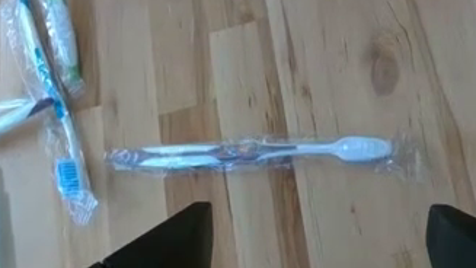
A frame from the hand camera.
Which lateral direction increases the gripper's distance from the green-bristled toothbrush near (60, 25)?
right

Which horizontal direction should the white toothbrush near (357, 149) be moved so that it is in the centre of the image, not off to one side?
left

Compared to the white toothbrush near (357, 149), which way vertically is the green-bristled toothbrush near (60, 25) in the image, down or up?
up

